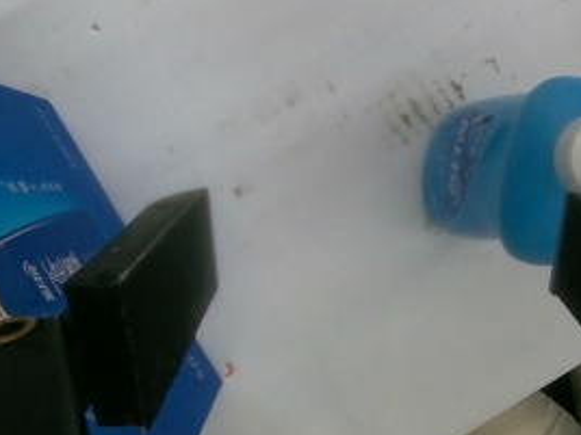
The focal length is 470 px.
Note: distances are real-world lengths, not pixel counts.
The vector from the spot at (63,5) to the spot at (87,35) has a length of 27 millimetres.
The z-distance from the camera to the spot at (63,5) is 347 millimetres.
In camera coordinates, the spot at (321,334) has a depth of 362 millimetres.
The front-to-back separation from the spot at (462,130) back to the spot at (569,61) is 65 millimetres.
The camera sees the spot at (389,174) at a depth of 348 millimetres.
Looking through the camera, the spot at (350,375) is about 365 millimetres away.
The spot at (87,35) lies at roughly 348 millimetres from the camera.
